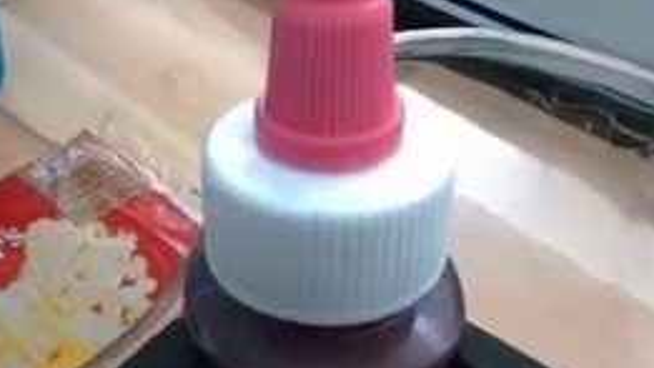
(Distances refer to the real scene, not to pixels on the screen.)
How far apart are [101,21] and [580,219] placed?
0.671ft

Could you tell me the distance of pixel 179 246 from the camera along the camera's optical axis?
0.697ft

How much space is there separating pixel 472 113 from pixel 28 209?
151 mm

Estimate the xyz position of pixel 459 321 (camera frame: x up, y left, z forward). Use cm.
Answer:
(-1.6, -1.5, 9.5)

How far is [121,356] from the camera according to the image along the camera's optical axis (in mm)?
185

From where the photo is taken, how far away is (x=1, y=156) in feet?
0.877

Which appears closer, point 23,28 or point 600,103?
point 600,103

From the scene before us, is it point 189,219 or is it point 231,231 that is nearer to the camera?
point 231,231

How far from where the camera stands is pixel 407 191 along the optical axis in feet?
0.263

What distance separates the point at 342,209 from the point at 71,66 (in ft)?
0.843

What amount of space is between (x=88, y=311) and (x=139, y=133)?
0.098 m

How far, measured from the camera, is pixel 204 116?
11.24 inches

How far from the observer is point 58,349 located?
184mm

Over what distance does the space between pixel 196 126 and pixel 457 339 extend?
0.200 metres

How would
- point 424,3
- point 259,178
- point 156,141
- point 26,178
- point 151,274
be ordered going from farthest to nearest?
point 424,3 > point 156,141 > point 26,178 > point 151,274 > point 259,178

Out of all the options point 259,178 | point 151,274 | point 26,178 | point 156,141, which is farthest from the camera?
point 156,141

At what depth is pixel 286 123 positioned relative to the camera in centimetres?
8.0

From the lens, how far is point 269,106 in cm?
8.2

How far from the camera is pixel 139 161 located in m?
0.262

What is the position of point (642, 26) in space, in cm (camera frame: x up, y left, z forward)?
(36.4, -72.6, 197.6)

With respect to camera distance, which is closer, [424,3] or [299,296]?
[299,296]

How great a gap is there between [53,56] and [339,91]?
0.263m

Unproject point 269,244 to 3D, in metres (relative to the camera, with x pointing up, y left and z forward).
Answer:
(-0.006, 0.006, 0.080)
